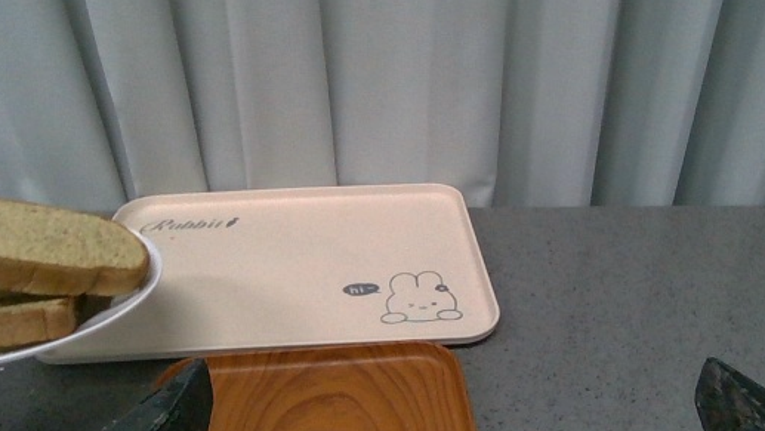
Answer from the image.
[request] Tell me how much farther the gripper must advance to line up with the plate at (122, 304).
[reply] About 223 millimetres along the axis.
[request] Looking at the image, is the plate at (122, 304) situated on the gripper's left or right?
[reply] For the plate at (122, 304), it's left.
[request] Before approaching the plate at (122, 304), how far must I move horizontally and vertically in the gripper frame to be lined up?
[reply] The gripper should go 180 millimetres to the left and 150 millimetres down.
